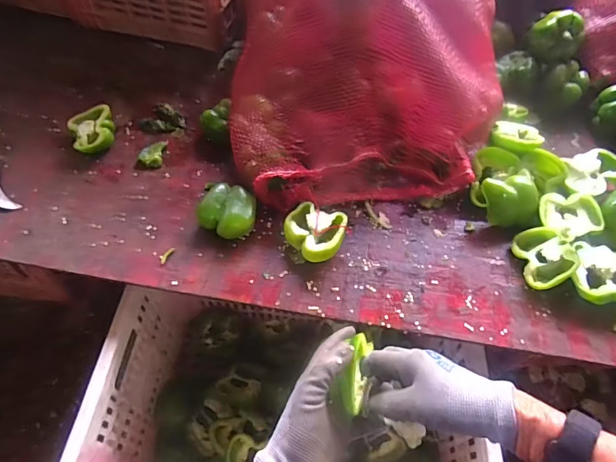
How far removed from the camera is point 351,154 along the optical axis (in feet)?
2.01

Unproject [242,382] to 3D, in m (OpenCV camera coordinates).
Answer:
(-0.116, 0.269, 0.741)

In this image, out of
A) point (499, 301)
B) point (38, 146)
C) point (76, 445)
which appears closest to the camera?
point (76, 445)

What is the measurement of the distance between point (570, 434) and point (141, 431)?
0.60 metres

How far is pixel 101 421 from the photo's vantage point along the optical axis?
0.52 metres

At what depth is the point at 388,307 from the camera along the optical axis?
534mm

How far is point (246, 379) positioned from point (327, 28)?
0.60 meters

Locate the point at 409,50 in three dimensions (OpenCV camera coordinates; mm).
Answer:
(148, -262, 600)

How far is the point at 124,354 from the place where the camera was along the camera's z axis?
1.895ft

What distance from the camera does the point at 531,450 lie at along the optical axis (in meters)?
0.32

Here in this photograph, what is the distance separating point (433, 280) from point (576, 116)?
0.46 metres

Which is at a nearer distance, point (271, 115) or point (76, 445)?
point (76, 445)

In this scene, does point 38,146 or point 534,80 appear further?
point 534,80

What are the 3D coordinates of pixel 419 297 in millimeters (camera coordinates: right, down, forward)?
(148, 88, 547)

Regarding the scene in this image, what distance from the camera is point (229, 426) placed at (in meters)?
0.68

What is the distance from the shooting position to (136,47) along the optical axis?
0.86 m

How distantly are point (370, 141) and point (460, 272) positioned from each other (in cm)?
23.4

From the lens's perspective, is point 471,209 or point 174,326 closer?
point 471,209

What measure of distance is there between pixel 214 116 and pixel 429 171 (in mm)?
357

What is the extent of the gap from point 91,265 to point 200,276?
143mm

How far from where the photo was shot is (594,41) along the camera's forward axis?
764 millimetres

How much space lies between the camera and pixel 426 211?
638 millimetres

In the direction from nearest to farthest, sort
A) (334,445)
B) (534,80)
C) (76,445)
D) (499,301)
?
1. (334,445)
2. (76,445)
3. (499,301)
4. (534,80)
